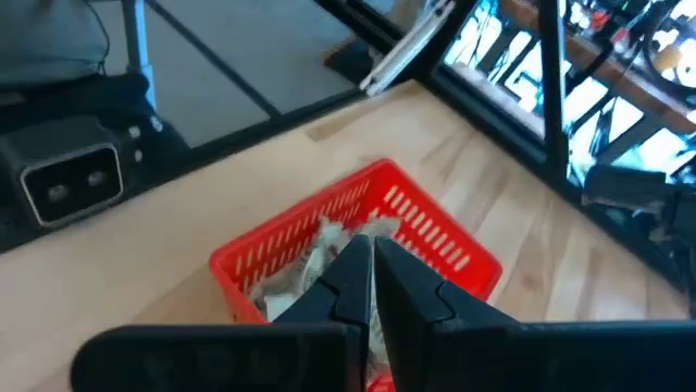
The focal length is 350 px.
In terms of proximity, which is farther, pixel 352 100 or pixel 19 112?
pixel 352 100

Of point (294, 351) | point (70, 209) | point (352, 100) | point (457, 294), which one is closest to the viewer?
point (294, 351)

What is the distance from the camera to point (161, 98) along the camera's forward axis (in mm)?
300

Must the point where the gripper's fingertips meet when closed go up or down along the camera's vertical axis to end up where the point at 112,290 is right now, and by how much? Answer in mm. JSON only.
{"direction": "down", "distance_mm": 32}

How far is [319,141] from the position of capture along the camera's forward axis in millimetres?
333

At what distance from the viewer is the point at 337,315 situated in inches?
2.41

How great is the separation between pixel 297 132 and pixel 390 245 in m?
0.250

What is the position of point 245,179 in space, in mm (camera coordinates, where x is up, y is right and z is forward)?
(12, -76, 270)

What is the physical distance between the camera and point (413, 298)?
69mm

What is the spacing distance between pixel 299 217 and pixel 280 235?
15 millimetres

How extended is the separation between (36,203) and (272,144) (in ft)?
0.553

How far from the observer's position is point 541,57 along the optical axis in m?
0.401

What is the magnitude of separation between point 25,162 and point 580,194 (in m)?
0.514

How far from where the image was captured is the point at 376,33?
1.662ft

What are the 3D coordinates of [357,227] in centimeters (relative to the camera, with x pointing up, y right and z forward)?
(-2.3, 0.9, 25.8)

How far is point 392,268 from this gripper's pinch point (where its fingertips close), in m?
0.025

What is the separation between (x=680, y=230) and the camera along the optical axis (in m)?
0.178

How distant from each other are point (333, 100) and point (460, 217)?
0.590 ft

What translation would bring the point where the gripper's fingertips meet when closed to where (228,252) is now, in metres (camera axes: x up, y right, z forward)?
(-0.008, -0.065, 0.056)

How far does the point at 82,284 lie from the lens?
0.605 ft

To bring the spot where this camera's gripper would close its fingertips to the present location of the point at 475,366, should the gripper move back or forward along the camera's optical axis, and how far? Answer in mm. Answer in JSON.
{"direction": "back", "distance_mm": 63}

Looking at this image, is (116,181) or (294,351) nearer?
(294,351)

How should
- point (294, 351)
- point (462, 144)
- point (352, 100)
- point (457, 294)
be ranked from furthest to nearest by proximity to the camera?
point (462, 144), point (352, 100), point (457, 294), point (294, 351)

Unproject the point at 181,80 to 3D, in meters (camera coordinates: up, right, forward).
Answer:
(0.106, -0.152, 0.326)

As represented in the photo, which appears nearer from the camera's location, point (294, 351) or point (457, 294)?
point (294, 351)

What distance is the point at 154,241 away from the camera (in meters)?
0.214

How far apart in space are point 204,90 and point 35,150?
0.595 ft
